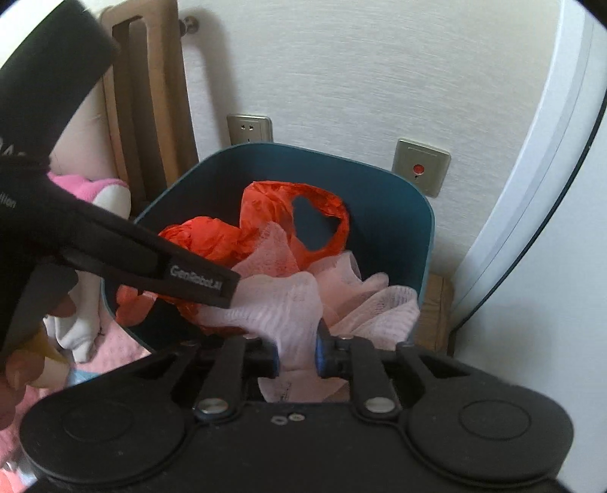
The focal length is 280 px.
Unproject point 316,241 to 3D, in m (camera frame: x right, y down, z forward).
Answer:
(0.022, -0.021, 0.331)

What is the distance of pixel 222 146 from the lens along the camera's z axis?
489mm

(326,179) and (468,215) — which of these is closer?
(326,179)

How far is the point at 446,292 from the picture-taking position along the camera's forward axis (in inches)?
18.80

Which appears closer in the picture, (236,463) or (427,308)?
(236,463)

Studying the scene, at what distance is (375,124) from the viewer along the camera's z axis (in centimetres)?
35.6

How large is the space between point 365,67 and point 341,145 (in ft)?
0.443

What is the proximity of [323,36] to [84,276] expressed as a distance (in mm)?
547

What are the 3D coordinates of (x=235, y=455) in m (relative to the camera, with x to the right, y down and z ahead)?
(-0.011, 0.036, 0.042)

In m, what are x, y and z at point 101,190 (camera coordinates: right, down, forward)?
(-0.360, -0.127, 0.409)

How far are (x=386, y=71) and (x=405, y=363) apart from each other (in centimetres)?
35.7

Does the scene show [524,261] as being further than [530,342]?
Yes

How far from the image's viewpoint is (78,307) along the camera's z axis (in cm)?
38.3

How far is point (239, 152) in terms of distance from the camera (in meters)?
0.270

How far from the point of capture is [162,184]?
1.694 feet

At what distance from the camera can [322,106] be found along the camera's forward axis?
0.366 meters

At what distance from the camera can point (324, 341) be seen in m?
0.101

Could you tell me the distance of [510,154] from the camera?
0.286 m

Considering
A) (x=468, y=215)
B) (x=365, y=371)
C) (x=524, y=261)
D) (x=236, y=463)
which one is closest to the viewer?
(x=236, y=463)

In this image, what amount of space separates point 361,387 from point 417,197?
0.191 m

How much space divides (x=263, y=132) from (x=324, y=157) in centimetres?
23.5

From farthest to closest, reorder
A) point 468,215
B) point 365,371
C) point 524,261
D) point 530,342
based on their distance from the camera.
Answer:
1. point 468,215
2. point 524,261
3. point 530,342
4. point 365,371

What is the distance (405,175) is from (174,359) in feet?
1.340
